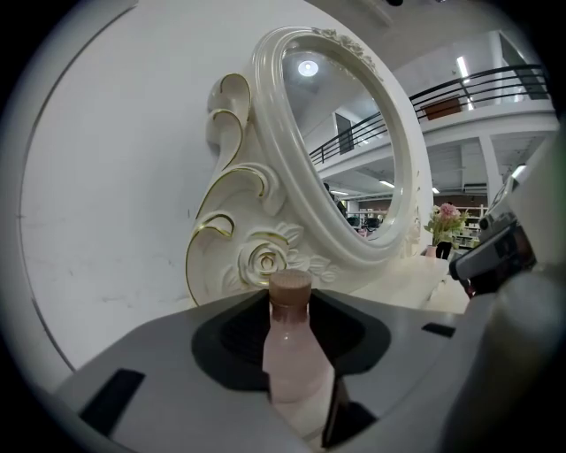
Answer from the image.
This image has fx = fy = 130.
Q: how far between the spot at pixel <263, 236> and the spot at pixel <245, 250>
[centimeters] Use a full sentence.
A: The distance separating the spot at pixel <263, 236> and the spot at pixel <245, 250> is roughly 2.5 cm.
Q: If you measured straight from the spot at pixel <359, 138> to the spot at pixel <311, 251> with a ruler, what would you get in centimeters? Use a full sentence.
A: A straight line from the spot at pixel <359, 138> to the spot at pixel <311, 251> would be 558.9 cm long.
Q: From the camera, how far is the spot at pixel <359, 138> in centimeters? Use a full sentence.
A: The spot at pixel <359, 138> lies at roughly 392.5 cm from the camera.
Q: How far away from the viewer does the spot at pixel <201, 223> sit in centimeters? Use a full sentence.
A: The distance between the lens and the spot at pixel <201, 223> is 12.1 cm.
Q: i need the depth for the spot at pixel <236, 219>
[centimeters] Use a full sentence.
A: Looking through the camera, the spot at pixel <236, 219> is about 13.9 cm away.
